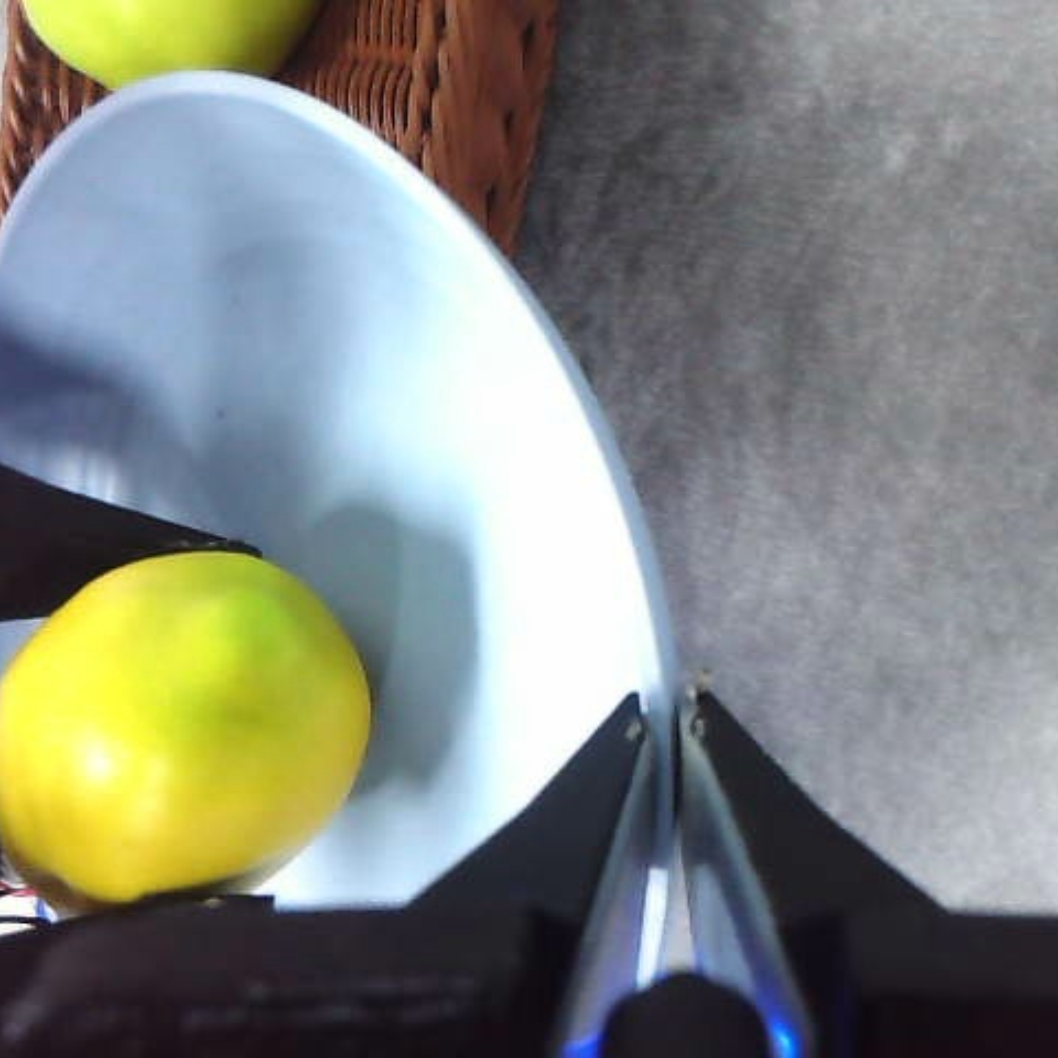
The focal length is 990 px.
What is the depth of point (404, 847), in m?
0.195
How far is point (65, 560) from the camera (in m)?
0.190
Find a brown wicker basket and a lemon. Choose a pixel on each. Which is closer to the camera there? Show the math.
Brown wicker basket: at (441, 78), depth: about 21.9 cm
Lemon: at (181, 717), depth: about 16.3 cm
Depths: 16.3 < 21.9
Closer: lemon
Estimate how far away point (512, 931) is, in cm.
5.7
